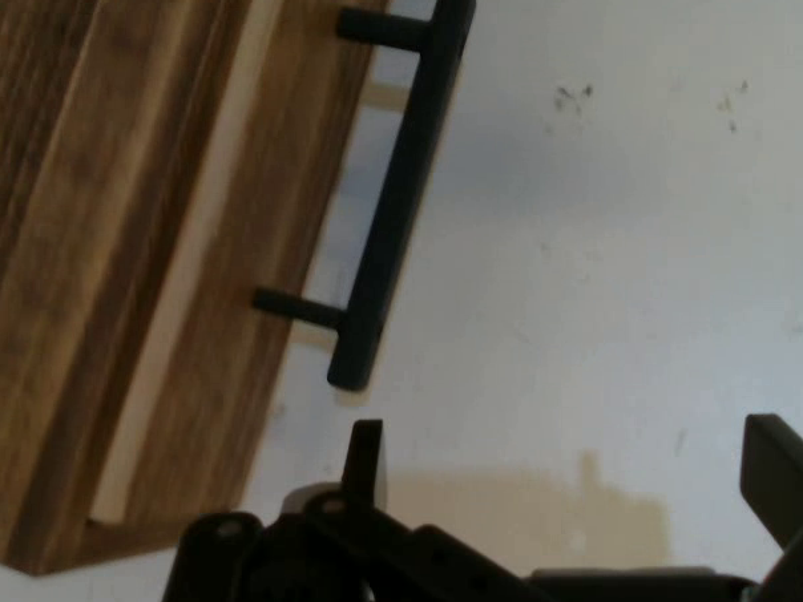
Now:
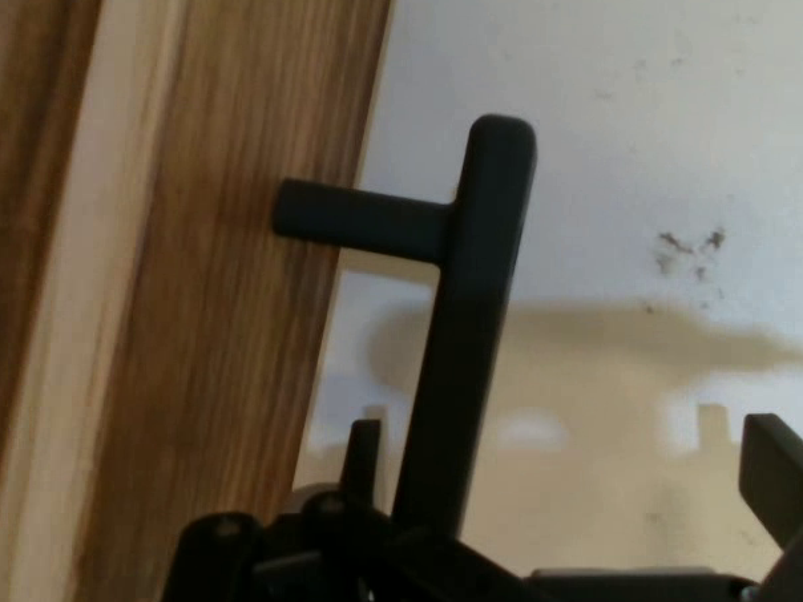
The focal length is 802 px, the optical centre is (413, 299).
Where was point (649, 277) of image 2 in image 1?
[549, 112]
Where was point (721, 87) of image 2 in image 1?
[597, 6]
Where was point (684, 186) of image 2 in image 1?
[573, 61]
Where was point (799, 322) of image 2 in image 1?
[633, 137]
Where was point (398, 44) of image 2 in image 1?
out of view
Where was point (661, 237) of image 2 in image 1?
[558, 89]
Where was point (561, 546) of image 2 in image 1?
[485, 267]
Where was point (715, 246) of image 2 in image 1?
[588, 95]
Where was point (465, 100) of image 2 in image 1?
hidden
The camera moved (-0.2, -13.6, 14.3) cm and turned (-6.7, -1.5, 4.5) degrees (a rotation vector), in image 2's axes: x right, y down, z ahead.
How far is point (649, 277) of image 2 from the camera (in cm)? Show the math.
Same point in image 1: (549, 112)
Lens distortion: small
With the camera's turn undone = (549, 112) rotated by (6.7, 1.5, -4.5) degrees = (557, -3)
Disparity in y = -3 - 277 = -280 px
Pixels from centre = -3 - 299 = -302 px
Depth = (focal length * move down - pixels from centre * move ahead) / disparity = (802 * (-13.6) - (-302) * 14.3) / (-280) = (-10907.2 - (-4318.6)) / (-280) = -6588.6 / (-280) = 23.5 cm
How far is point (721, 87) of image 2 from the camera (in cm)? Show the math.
Same point in image 1: (597, 6)
Lens distortion: small
With the camera's turn undone = (597, 6) rotated by (6.7, 1.5, -4.5) degrees = (601, -123)
Disparity in y = -123 - 87 = -210 px
Pixels from centre = -123 - 299 = -422 px
Depth = (focal length * move down - pixels from centre * move ahead) / disparity = (802 * (-13.6) - (-422) * 14.3) / (-210) = (-10907.2 - (-6034.6)) / (-210) = -4872.6 / (-210) = 23.2 cm
